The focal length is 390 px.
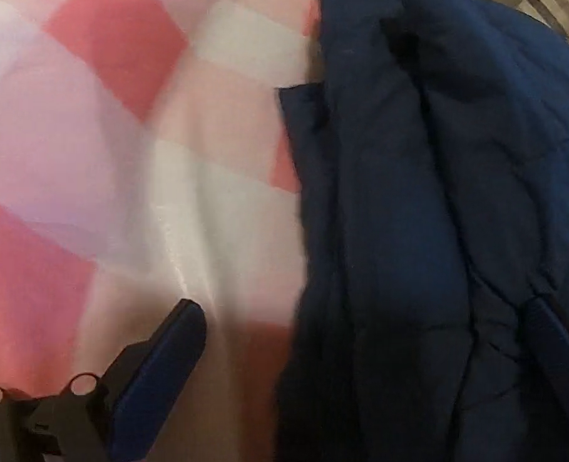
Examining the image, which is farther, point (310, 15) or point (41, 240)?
point (310, 15)

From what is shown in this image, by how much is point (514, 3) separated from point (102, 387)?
4.632 feet

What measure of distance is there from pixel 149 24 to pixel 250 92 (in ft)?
0.20

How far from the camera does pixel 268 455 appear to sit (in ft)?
0.39

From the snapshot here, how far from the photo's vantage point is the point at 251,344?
0.444ft

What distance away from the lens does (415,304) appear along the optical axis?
0.10m

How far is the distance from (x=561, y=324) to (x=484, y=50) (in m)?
0.09

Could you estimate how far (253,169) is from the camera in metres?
0.17

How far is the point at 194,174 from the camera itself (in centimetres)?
15.3

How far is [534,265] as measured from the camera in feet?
0.32

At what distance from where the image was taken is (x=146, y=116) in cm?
14.8

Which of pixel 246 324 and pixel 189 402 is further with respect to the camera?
pixel 246 324

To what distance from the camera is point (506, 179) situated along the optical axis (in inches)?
4.04

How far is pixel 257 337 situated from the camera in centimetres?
13.7

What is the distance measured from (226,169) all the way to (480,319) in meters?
0.11

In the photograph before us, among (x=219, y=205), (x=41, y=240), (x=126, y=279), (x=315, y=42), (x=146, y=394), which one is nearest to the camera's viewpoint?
(x=146, y=394)

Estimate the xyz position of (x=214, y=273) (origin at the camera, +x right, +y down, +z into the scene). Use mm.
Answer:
(-26, 16, 143)

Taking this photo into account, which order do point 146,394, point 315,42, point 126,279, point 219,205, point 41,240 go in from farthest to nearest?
point 315,42, point 219,205, point 126,279, point 41,240, point 146,394

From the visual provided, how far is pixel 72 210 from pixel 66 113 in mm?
34

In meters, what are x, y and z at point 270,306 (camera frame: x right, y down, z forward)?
(-0.006, 0.028, 0.145)

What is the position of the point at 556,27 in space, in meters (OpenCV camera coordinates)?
(0.677, -0.525, 0.710)

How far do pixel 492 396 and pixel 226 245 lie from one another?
0.348 ft

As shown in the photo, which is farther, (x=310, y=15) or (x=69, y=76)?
(x=310, y=15)
